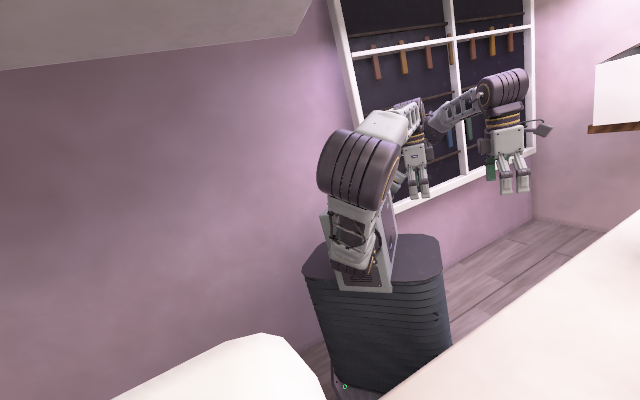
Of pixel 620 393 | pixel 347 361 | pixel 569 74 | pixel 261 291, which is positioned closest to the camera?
pixel 620 393

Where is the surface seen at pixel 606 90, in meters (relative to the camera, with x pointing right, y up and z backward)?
(1.501, 0.574, -1.197)

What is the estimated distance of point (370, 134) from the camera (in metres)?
0.351

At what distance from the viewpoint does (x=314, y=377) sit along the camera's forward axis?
3.74 inches

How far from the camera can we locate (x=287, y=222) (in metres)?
1.351

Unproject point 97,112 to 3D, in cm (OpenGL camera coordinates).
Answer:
(-94.2, 37.1, -96.8)

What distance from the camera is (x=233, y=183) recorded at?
1208 millimetres

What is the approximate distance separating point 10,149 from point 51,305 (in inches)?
26.51

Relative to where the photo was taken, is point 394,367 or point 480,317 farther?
point 480,317

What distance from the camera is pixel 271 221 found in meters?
1.315

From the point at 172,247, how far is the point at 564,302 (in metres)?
1.392

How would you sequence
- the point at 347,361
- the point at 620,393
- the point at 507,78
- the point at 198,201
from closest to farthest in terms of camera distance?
the point at 620,393
the point at 507,78
the point at 347,361
the point at 198,201

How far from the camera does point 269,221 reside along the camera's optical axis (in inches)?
51.59

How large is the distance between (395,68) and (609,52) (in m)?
1.521

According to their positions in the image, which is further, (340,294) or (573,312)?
(340,294)

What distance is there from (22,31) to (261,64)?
888mm

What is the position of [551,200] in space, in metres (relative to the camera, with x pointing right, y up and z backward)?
(2.117, -0.005, -2.089)

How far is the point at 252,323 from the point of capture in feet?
4.483

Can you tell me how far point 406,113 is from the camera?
451mm

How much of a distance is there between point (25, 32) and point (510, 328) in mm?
1004

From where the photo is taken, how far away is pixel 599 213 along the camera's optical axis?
6.013 feet

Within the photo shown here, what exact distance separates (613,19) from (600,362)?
2.355 meters

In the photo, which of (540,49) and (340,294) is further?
(540,49)
